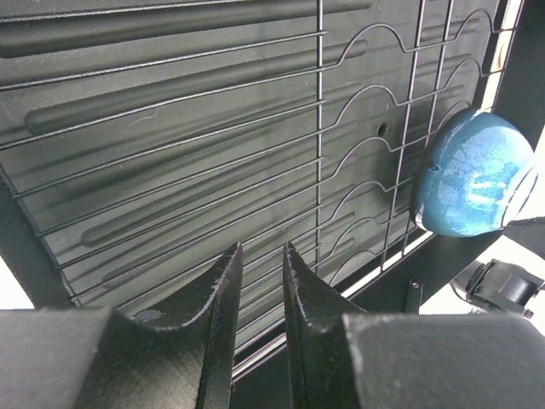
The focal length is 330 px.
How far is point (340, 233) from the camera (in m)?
0.312
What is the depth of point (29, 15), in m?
0.123
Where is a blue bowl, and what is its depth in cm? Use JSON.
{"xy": [473, 175], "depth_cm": 26.5}
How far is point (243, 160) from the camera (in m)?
0.212
